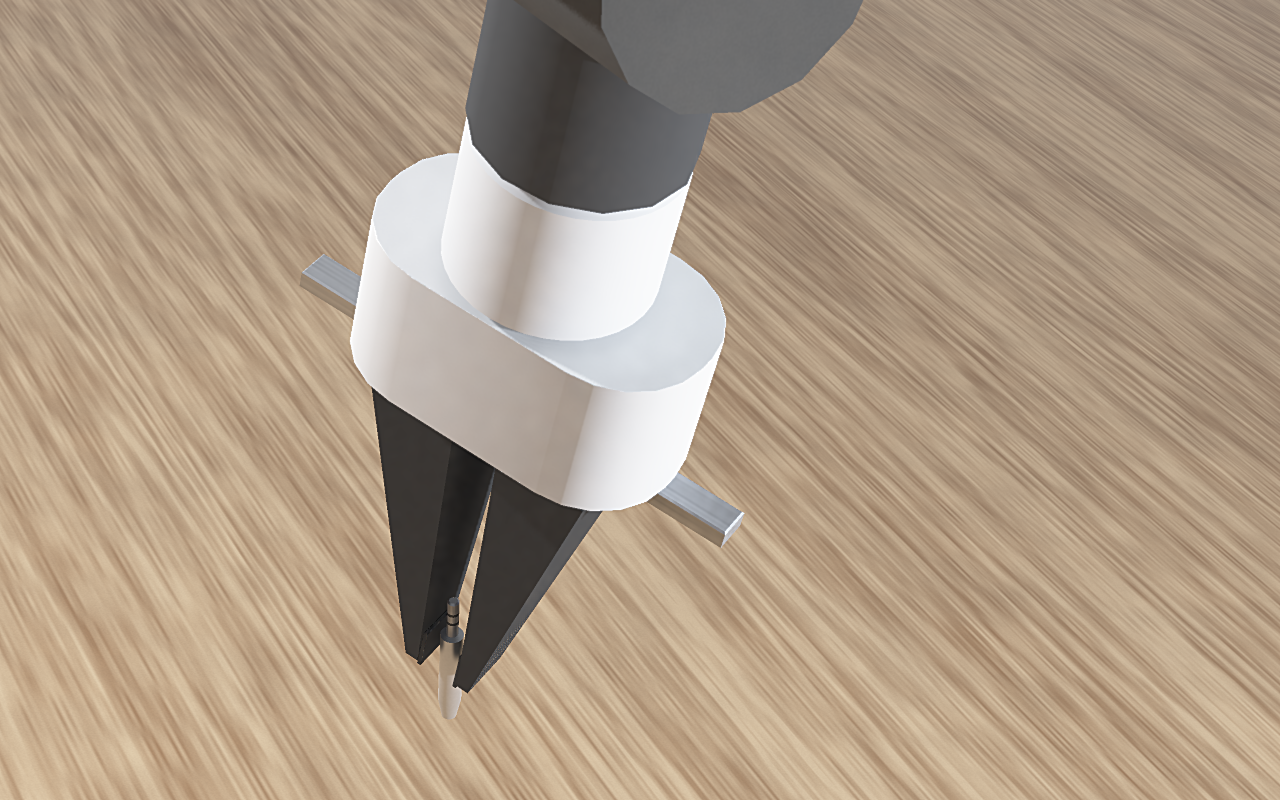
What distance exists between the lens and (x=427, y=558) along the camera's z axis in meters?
0.726

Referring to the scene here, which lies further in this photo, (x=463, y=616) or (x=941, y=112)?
(x=941, y=112)

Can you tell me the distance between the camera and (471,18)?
1867mm

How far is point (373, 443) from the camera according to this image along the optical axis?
1.280 meters

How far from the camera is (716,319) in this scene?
654mm

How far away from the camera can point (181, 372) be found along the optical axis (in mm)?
1300

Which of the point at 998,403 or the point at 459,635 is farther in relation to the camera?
the point at 998,403

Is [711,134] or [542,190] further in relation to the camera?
[711,134]

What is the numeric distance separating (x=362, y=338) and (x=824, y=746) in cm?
50.8

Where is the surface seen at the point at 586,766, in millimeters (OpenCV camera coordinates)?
(-21, 147, 1077)

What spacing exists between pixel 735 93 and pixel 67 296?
33.10 inches

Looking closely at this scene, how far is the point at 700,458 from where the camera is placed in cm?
134.4

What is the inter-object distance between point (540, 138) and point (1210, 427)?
3.271 feet

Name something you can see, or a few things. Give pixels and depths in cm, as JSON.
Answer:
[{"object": "plug", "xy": [450, 661], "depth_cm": 76.4}]

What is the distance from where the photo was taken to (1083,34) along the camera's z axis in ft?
7.144

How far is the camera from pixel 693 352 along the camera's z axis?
645 mm

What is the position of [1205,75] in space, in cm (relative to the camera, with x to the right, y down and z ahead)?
(45.4, -26.0, 215.2)

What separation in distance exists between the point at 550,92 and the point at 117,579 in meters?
0.592
